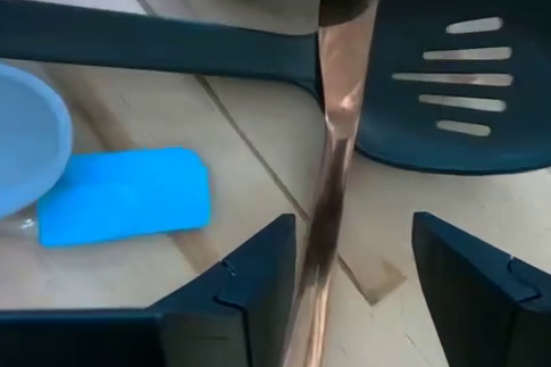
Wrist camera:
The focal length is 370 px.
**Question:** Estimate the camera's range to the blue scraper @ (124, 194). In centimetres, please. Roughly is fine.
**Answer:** 13 cm from the camera.

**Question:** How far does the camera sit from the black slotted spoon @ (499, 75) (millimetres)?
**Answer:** I'd estimate 133 mm.

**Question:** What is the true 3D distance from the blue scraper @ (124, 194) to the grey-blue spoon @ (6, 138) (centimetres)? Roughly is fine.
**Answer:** That's roughly 4 cm.

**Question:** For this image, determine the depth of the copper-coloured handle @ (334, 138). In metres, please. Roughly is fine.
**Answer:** Roughly 0.13 m.

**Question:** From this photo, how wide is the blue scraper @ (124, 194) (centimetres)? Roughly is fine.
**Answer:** roughly 3 cm

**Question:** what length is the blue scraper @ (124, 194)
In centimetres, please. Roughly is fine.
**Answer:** Roughly 6 cm.

